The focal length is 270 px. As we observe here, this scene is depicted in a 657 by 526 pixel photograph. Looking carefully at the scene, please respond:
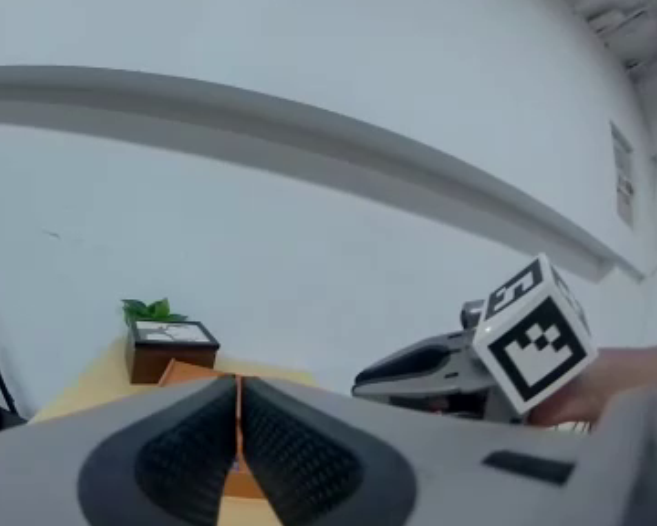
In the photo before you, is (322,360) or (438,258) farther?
(438,258)

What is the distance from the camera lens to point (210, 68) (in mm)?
569

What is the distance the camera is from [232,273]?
31.17 inches

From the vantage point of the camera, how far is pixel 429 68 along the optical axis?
0.78 meters

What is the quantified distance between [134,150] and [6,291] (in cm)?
70.5

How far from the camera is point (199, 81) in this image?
0.57m

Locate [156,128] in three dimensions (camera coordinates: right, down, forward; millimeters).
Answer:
(-506, -417, 666)

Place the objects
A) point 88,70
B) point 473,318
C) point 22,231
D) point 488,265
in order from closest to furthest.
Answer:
point 473,318 < point 88,70 < point 22,231 < point 488,265

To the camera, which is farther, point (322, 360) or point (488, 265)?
point (488, 265)

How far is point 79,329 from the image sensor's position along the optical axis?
0.64m

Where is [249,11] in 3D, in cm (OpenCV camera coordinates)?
(-17.4, -71.9, 58.7)

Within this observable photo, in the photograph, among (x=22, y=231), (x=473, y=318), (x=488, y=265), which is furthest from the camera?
(x=488, y=265)

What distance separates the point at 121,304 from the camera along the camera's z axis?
26.96 inches

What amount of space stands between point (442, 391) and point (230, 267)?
69.3cm

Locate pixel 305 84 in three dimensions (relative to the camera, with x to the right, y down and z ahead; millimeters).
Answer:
(-37, -471, 656)

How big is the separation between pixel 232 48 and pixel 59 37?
1.842ft

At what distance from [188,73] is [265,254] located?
22.08 inches

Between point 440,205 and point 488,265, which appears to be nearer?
point 440,205

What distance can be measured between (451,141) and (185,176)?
2.691 feet

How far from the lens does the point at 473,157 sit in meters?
0.85

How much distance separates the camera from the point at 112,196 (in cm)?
64.2

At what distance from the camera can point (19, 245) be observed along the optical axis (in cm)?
53.7

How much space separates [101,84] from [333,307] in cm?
103.1
